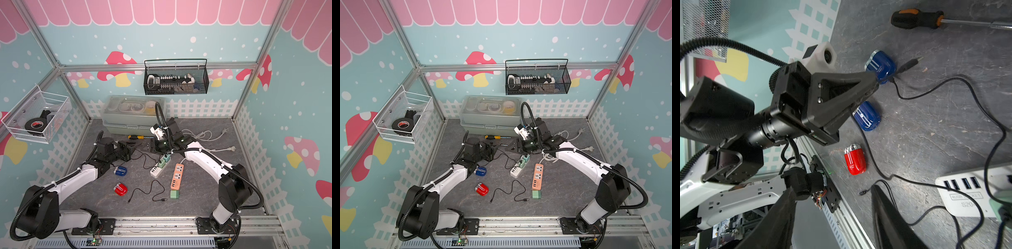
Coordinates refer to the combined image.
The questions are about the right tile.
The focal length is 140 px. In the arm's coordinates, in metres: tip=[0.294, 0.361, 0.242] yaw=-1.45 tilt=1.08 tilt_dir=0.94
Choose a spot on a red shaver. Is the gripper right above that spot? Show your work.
Red shaver: pixel (855, 160)
Where the gripper would land: (945, 170)
Gap right in the image ≈ -0.177 m
Gap up in the image ≈ 0.003 m
Image right, in the arm's axes = (cos(yaw), sin(yaw)) = (cos(-1.45), sin(-1.45)) = (0.121, -0.993)
Image up, in the arm's axes = (-sin(yaw), cos(yaw)) = (0.993, 0.121)
Move = gap right × image right + gap up × image up = -0.177 × (0.121, -0.993) + 0.003 × (0.993, 0.121) = (-0.018, 0.176) m
New position = tip + move = (0.294, 0.361) + (-0.018, 0.176) = (0.276, 0.537) m
Distance to move = √((-0.018)² + 0.176²) = 0.177 m
Lined up (within 0.02 m)? 0.177 ≥ 0.02, so no
